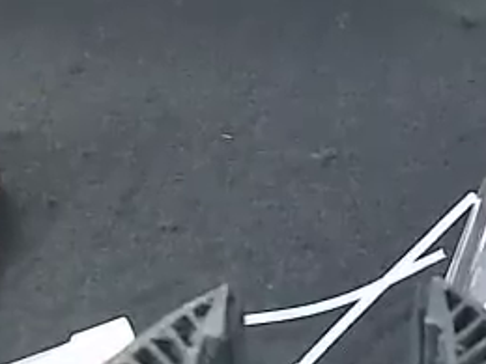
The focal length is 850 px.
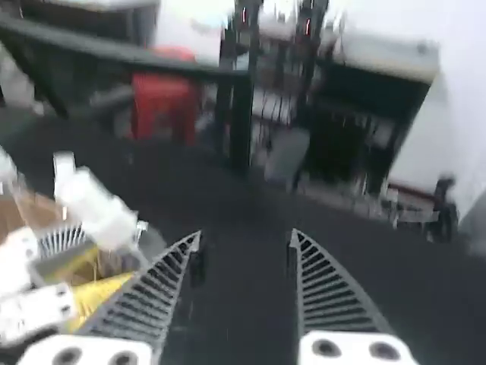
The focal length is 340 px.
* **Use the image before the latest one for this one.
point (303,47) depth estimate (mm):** 382
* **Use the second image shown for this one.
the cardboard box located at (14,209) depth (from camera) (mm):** 430
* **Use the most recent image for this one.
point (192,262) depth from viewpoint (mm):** 111
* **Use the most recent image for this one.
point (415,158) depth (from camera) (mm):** 1637
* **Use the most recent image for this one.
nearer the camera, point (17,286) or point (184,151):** point (17,286)
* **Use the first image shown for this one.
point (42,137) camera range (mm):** 373
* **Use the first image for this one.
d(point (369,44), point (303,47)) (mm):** 30
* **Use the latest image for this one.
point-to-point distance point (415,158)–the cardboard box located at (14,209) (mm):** 1651
